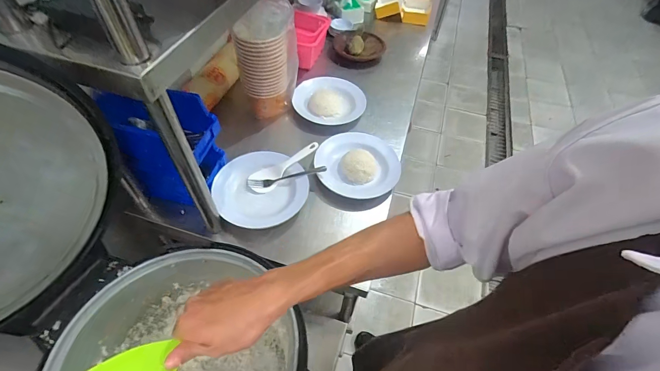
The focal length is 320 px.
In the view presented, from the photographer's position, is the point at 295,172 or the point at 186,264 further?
the point at 295,172

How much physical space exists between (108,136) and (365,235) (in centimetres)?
39.5

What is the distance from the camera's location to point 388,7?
1.403 m

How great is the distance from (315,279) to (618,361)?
0.857 feet

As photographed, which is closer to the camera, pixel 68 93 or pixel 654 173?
pixel 654 173

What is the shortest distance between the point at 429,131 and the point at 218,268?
1876 mm

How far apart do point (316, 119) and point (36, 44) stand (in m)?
0.629

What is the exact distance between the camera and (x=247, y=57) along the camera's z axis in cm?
82.7

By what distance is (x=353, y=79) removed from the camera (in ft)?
3.612

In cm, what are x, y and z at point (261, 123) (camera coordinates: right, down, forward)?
(-20.6, -18.6, 97.7)

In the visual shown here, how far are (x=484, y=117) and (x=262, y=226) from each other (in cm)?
216.7

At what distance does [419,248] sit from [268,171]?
19.49 inches

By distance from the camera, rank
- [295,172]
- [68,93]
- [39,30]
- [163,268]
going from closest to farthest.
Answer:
[68,93], [39,30], [163,268], [295,172]

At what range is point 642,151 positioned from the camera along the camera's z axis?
183 millimetres

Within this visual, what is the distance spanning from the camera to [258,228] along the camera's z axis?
0.734 m

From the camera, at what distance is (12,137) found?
0.364 meters

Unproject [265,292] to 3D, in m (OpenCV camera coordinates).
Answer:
(-0.070, 0.116, 0.351)

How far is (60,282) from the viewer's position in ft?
1.656

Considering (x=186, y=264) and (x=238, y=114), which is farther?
(x=238, y=114)

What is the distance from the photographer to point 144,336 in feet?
2.111

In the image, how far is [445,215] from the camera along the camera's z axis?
403mm

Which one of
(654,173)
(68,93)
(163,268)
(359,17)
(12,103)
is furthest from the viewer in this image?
(359,17)

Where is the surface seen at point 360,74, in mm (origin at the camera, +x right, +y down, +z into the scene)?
(109, -391, 1140)
